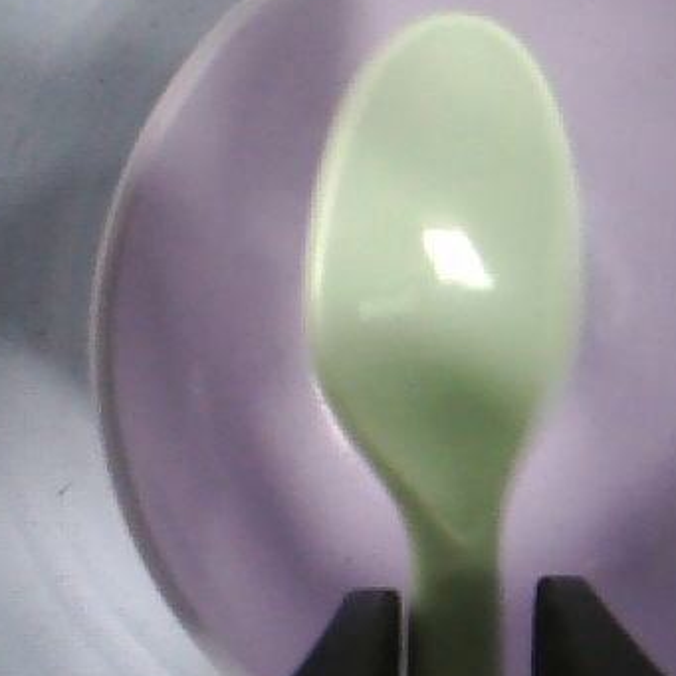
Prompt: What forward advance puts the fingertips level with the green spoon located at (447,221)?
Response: 0.03 metres.

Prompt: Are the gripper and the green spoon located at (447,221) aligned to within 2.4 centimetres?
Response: No.

